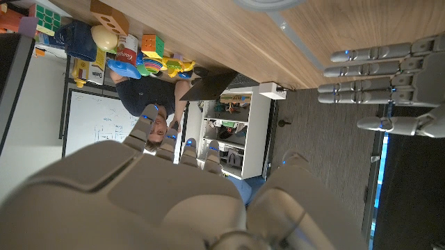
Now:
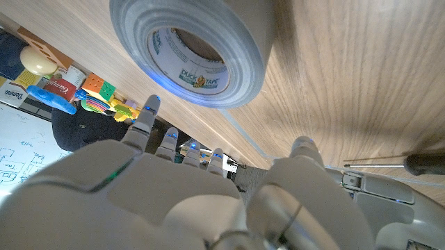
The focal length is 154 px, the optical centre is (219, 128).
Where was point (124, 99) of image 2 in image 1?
[171, 54]
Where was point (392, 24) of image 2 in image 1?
out of view
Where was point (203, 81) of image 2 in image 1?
out of view
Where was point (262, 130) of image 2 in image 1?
[323, 32]
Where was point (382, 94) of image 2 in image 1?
out of view
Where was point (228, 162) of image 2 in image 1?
[277, 89]
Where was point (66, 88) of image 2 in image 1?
[130, 55]
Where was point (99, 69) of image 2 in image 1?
[159, 21]
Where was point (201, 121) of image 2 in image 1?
[252, 47]
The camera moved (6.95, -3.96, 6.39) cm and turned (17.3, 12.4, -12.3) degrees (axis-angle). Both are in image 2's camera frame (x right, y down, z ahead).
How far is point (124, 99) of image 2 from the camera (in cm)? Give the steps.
Same point in image 1: (171, 54)
Lens distortion: small, but non-square pixels can throw off triangulation
Estimated depth ~ 59.9 cm
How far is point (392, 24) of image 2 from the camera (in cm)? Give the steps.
Same point in image 1: out of view, so can't triangulate
Estimated depth ~ 11.0 cm
